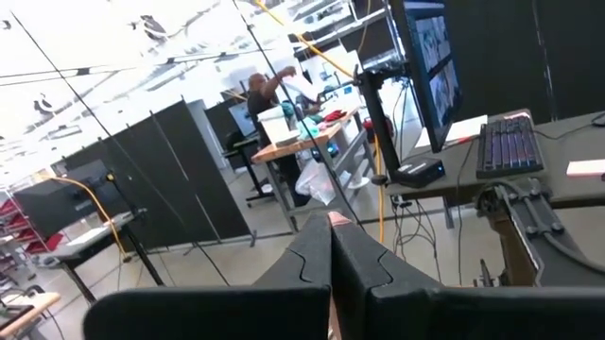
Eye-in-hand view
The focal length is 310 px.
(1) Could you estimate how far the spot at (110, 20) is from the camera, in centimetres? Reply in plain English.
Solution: Relative to the camera, the spot at (110, 20) sits at a depth of 378.6 centimetres.
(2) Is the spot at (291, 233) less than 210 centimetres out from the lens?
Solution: No.
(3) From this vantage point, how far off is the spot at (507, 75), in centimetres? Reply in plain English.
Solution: From the viewpoint of this photo, the spot at (507, 75) is 202.7 centimetres away.
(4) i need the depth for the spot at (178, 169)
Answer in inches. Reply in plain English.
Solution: From the viewpoint of this photo, the spot at (178, 169) is 138.0 inches away.
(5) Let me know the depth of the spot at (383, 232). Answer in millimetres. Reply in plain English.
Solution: The camera is separated from the spot at (383, 232) by 2586 millimetres.
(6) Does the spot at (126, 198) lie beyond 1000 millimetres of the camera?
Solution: Yes.
